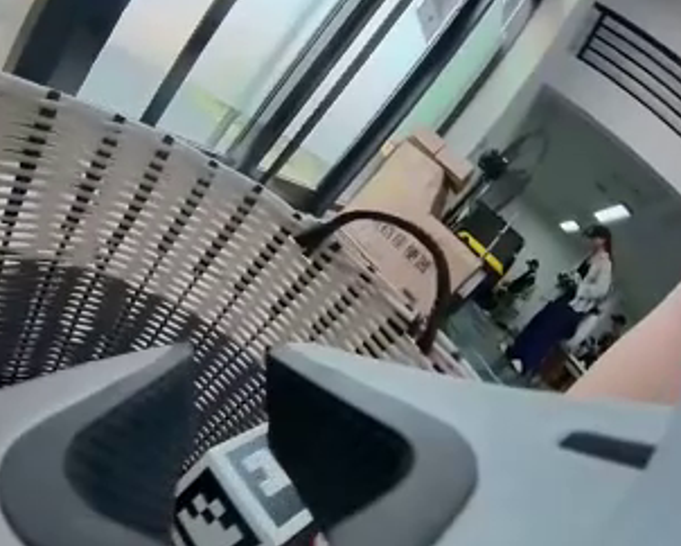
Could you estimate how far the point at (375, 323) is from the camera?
Estimated at 0.292 m.

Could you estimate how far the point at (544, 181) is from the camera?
Estimated at 5.367 m.

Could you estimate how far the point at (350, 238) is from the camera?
Estimated at 1.850 m.

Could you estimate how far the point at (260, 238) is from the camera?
Estimated at 0.278 m.

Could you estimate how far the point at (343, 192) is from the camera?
Estimated at 1.929 m.

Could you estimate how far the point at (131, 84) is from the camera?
Estimated at 0.636 m.

